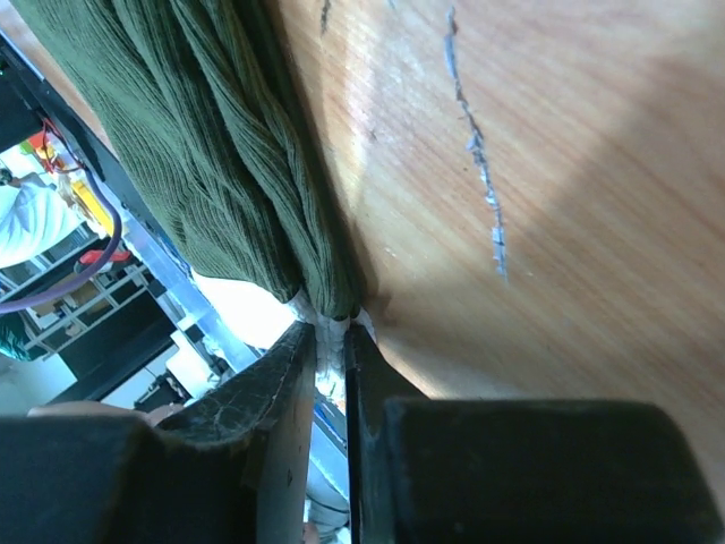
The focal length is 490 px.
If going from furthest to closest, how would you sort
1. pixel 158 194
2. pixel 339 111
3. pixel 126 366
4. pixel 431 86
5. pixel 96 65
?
pixel 126 366, pixel 158 194, pixel 96 65, pixel 339 111, pixel 431 86

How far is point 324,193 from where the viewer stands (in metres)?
0.110

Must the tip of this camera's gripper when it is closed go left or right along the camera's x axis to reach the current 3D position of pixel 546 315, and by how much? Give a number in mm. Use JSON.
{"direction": "right", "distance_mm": 39}

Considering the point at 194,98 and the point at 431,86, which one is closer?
the point at 431,86

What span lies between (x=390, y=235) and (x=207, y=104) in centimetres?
4.8

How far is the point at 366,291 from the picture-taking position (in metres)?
0.132

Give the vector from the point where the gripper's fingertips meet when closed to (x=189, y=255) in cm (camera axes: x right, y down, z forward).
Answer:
(-4.6, -2.2, 0.7)

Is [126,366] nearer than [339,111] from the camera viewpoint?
No

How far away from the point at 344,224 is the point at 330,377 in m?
0.055

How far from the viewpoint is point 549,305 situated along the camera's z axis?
0.250 feet

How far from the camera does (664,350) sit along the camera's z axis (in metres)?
0.064

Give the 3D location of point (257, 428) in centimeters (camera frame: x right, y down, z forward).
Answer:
(-1.5, 2.2, 6.7)

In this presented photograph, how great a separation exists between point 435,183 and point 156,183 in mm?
93

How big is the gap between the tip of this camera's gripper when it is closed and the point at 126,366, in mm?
4558

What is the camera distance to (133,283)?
15.130 ft

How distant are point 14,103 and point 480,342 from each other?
0.464 m

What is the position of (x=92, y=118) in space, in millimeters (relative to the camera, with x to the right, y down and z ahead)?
(-178, -101, 311)

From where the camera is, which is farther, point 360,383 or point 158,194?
point 158,194

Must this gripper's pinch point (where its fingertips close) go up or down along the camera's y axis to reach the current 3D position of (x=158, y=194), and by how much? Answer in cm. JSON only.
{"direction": "up", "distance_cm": 4.0}

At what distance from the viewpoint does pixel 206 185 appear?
120 mm

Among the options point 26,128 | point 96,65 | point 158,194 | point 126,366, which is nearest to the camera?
point 96,65

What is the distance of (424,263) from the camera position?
9.8 cm

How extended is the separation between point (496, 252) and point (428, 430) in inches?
1.95

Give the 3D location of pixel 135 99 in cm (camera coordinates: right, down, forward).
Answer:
(-5.6, -4.2, 11.7)

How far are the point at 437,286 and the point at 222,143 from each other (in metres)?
0.056

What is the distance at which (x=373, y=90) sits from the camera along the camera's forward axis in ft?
0.246

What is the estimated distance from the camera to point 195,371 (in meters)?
1.051
